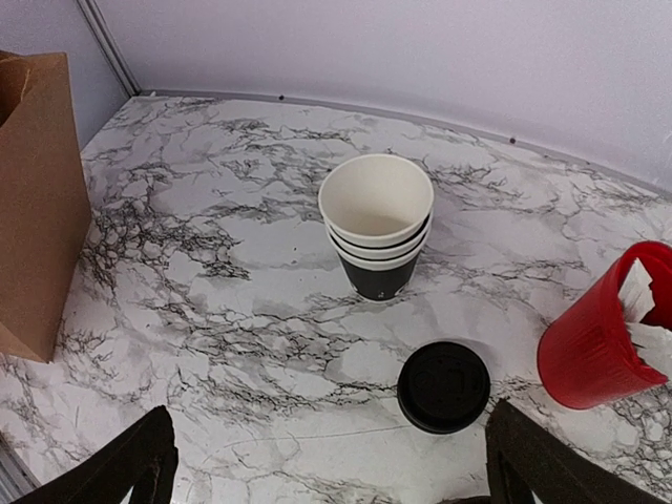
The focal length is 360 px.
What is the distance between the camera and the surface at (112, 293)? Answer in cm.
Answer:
43.8 cm
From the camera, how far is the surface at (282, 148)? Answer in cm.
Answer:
53.1 cm
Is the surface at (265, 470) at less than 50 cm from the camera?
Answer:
Yes
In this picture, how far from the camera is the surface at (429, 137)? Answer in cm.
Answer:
50.3 cm
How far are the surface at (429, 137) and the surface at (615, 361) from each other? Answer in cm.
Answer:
40.0 cm
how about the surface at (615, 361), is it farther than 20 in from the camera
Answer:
No
